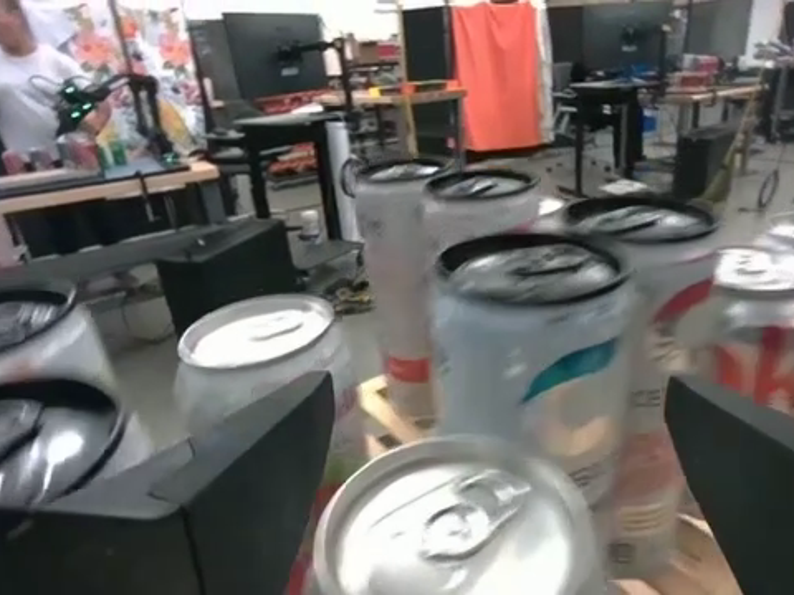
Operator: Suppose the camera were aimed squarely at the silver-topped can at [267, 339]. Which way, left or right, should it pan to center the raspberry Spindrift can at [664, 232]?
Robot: right
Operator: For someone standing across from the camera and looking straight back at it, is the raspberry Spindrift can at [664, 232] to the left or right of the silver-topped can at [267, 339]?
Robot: left
